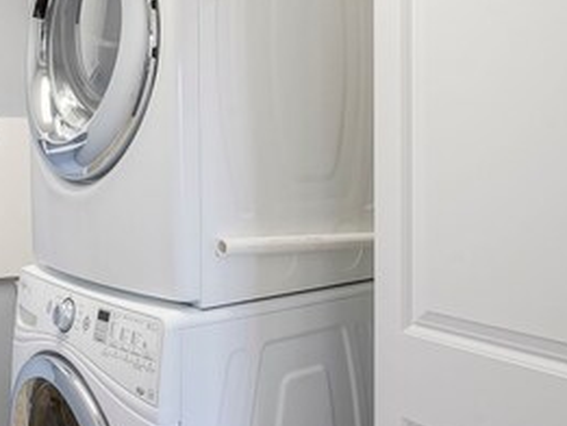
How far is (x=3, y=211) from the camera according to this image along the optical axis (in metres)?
2.30

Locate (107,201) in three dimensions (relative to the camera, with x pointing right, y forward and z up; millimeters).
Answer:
(-390, 1259, 27)

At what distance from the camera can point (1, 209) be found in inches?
90.4

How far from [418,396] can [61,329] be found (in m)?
0.75

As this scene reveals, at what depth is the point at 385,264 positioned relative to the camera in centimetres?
119

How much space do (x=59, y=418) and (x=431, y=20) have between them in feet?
4.10

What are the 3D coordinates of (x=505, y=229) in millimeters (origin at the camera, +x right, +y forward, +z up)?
(326, 1012, -19)

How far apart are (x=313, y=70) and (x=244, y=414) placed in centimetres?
75

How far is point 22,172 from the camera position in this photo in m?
2.33

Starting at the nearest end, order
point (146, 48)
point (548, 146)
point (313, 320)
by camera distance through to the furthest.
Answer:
point (548, 146) → point (146, 48) → point (313, 320)

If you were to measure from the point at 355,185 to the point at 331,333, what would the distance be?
35 cm

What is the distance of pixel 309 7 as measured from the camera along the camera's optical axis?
136 cm

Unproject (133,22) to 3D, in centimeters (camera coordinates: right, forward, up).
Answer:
(-31, 115, 39)

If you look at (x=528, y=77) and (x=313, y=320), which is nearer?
(x=528, y=77)

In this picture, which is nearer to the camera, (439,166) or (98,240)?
(439,166)

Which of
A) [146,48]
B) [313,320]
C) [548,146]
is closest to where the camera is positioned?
[548,146]

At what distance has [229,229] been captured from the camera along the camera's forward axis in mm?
1221

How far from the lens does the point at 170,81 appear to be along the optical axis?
1.12m

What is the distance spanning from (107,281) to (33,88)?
1.90ft

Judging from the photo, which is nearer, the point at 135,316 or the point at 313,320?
the point at 135,316

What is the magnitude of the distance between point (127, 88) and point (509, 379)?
829 millimetres

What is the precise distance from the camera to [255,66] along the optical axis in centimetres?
125

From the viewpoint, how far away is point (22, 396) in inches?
56.8
